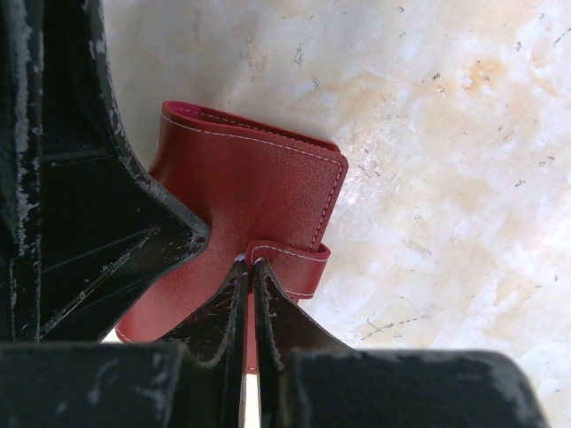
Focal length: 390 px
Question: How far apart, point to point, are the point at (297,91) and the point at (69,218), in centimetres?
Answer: roughly 10.1 centimetres

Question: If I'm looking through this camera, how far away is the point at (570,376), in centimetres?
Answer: roughly 21.2 centimetres

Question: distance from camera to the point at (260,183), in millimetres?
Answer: roughly 142 millimetres

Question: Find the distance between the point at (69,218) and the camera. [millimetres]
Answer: roughly 77 millimetres

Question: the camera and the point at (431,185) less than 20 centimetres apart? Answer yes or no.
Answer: yes

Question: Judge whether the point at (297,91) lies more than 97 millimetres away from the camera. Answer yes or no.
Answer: yes

